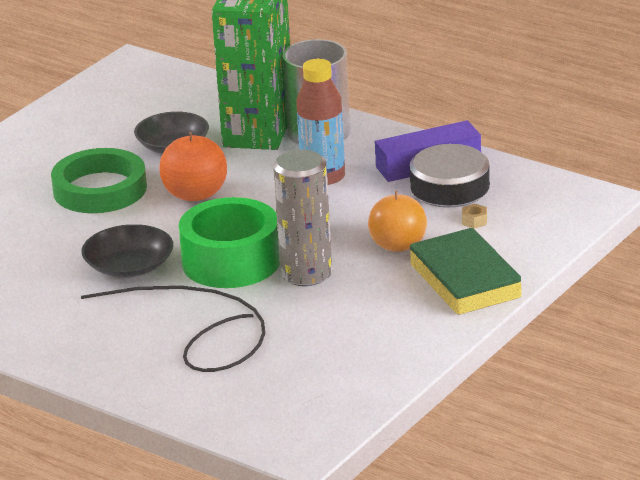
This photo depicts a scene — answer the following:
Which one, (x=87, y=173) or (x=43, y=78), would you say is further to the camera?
(x=43, y=78)

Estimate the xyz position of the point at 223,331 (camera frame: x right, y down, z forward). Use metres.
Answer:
(-0.096, 0.091, 2.609)

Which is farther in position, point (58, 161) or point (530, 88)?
point (530, 88)

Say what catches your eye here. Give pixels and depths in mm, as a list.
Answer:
- sponge (465, 271): 2635 mm
- block (413, 143): 2853 mm

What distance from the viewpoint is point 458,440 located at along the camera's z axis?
3627 mm

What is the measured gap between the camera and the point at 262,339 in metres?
2.587

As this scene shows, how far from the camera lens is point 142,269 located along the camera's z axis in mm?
2678

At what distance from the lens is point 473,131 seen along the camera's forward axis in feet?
9.414

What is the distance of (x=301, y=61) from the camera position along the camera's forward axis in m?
2.942

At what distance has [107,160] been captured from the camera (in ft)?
9.484

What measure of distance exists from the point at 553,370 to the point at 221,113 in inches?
39.91

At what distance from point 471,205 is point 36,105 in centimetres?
57.2

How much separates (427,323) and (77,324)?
0.350m

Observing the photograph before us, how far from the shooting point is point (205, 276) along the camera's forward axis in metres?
2.679

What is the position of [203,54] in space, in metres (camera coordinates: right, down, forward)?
(-0.207, -0.330, 4.683)

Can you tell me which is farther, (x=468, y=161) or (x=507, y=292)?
(x=468, y=161)

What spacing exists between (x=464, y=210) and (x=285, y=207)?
229 mm

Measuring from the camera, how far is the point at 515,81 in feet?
14.876
